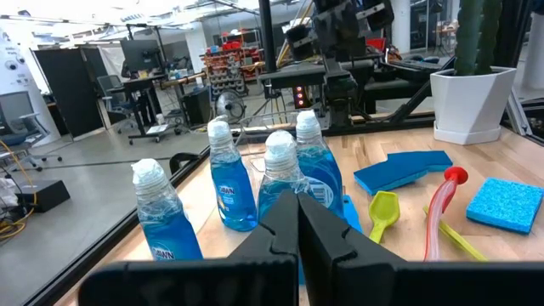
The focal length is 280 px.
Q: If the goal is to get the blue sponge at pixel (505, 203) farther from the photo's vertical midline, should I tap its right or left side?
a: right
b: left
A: b
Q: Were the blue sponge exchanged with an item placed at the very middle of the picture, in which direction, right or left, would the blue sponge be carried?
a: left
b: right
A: a
